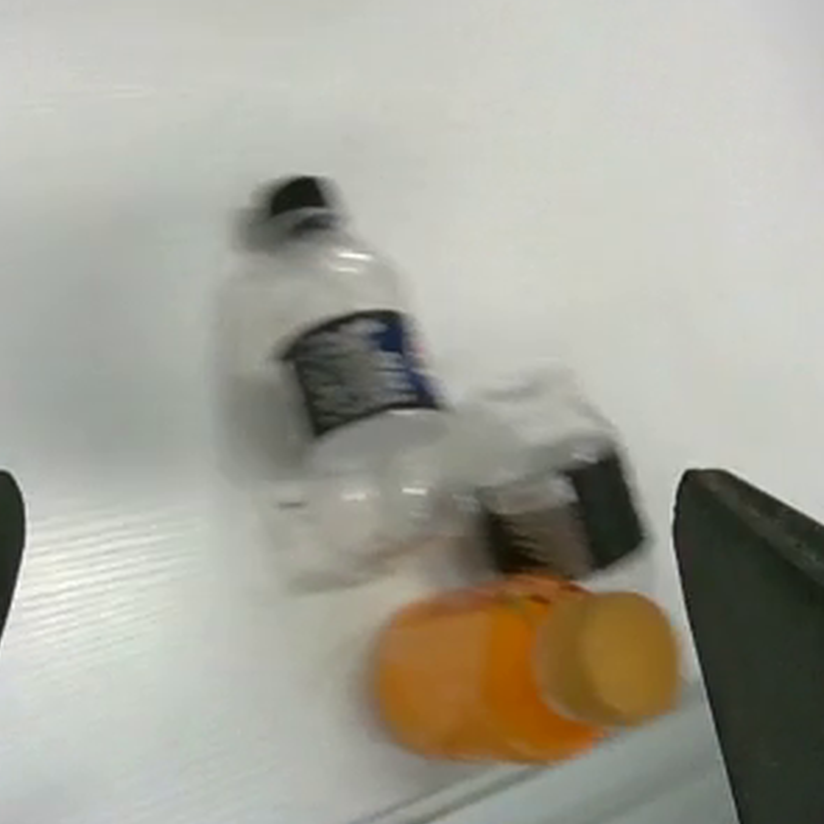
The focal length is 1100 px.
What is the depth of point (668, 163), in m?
0.579
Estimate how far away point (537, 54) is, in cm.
55.7
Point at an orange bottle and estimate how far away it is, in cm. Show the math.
Pixel: (520, 666)
Opposite edges: (525, 576), (525, 761)
Span in the image = 761 - 576 = 185 px
Real span: about 5.8 cm
Distance = focal length * real span / span in the image = 1100 * 5.8 / 185 = 34.5 cm
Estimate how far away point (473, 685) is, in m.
0.353
